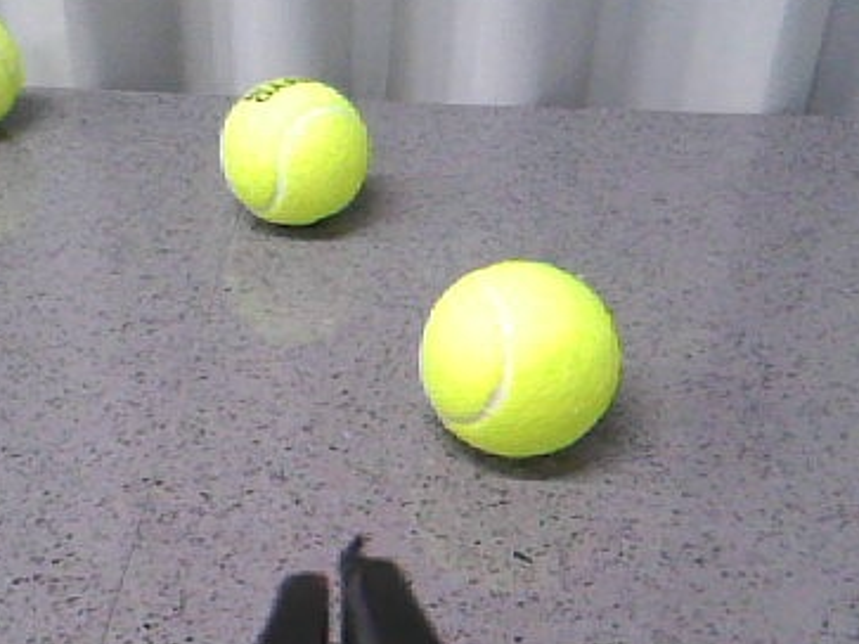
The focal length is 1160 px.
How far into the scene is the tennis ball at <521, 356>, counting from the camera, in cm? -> 36.9cm
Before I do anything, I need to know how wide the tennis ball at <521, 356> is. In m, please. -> 0.064m
